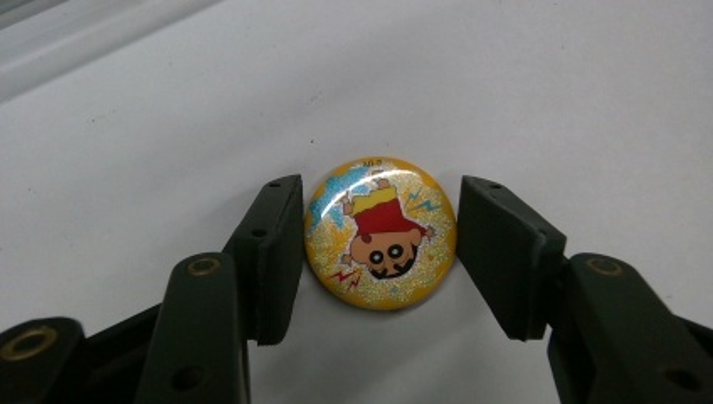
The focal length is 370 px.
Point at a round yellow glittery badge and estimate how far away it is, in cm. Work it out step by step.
Position in the image: (379, 223)
Opposite edges: (380, 157), (380, 308)
Size in pixels = 308 - 157 = 151 px
Real size: about 4.2 cm
Depth = focal length * real size / size in pixels = 370 * 4.2 / 151 = 10.3 cm
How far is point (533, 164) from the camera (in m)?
0.11
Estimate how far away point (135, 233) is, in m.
0.11
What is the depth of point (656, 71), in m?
0.12
